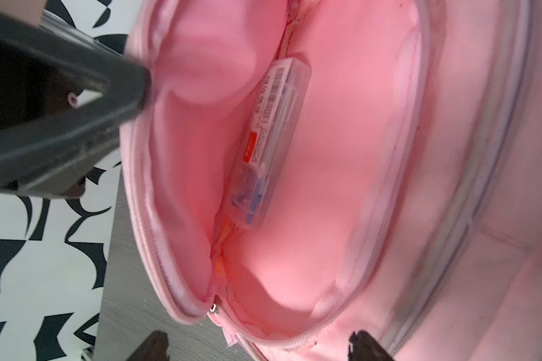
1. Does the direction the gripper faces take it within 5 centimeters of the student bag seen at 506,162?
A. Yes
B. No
B. No
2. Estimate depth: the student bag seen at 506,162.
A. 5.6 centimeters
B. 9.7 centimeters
B. 9.7 centimeters
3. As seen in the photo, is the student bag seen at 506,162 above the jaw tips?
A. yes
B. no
A. yes
